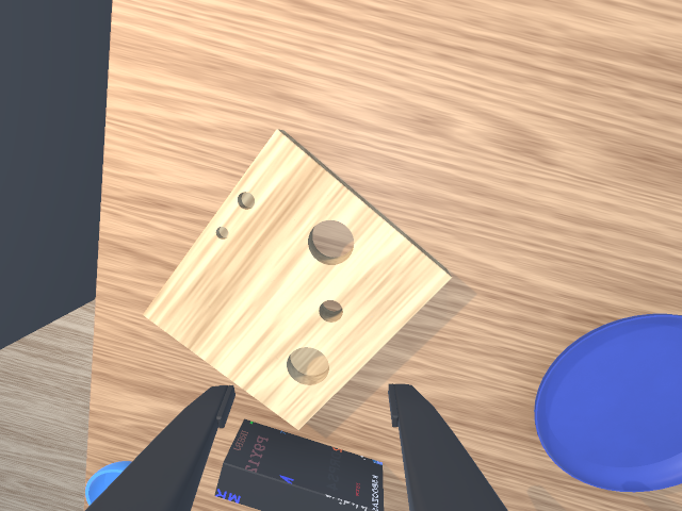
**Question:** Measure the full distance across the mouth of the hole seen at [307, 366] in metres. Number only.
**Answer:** 0.03

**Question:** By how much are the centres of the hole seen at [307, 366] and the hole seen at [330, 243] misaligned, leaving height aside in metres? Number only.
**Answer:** 0.10

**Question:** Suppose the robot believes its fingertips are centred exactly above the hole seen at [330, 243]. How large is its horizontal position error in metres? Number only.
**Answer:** 0.03

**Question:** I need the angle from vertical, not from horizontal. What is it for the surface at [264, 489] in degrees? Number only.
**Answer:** 90

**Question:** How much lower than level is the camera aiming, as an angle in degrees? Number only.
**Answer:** 73

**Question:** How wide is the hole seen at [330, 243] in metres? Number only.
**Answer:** 0.03

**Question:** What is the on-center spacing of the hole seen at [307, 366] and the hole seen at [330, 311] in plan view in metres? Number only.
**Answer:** 0.05

